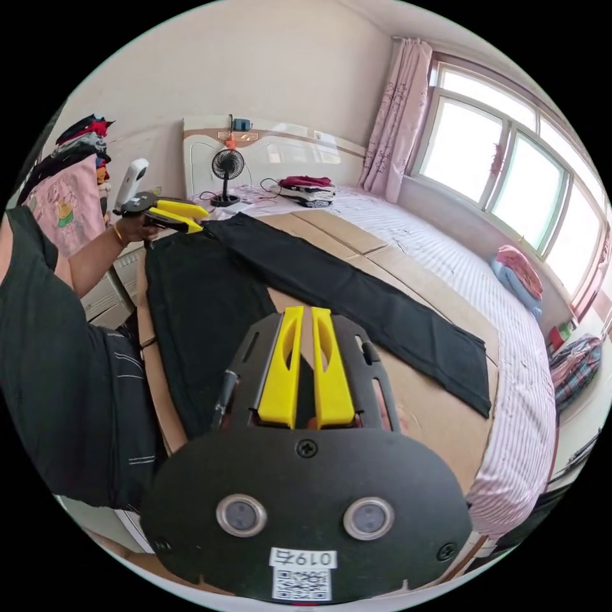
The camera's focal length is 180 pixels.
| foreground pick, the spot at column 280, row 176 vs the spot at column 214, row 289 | spot at column 214, row 289 |
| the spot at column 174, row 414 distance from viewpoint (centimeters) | 27 |
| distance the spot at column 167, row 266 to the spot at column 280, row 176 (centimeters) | 163 |
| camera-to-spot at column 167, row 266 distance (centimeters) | 54 |
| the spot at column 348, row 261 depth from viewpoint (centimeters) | 75 |
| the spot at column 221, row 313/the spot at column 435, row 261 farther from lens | spot at column 435, row 261 |
